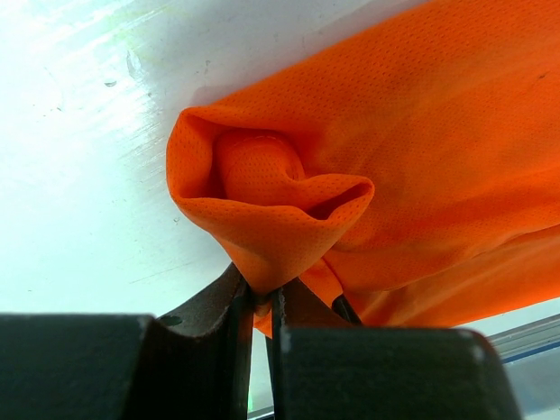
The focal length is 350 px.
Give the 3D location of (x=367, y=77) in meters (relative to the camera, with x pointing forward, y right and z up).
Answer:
(0.100, 0.025, 0.037)

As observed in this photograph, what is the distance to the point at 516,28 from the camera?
9.9cm

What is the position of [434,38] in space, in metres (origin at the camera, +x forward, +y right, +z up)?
(0.097, 0.043, 0.047)

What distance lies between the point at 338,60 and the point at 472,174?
3.07 inches

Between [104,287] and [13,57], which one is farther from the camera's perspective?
[104,287]

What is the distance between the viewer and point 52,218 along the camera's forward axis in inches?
4.92

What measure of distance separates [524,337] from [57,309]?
0.36 m

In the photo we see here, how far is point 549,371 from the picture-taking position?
0.42 meters

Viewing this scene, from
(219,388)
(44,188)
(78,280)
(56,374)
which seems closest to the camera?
(56,374)

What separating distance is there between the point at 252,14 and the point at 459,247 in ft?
0.42

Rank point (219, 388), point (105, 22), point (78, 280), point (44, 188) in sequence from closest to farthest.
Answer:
point (219, 388)
point (105, 22)
point (44, 188)
point (78, 280)

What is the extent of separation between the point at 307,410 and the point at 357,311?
0.18 m

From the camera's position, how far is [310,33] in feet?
0.31

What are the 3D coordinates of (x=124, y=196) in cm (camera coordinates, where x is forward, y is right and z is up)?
(12.3, -5.4, 0.5)

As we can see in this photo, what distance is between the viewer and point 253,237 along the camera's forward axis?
0.10 m

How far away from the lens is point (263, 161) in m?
0.10

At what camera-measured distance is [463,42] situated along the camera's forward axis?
9.9cm

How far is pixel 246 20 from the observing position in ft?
0.29

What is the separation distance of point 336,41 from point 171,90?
0.157ft

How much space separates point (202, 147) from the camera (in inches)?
4.13

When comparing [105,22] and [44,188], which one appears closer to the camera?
[105,22]

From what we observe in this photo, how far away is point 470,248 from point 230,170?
0.12 metres
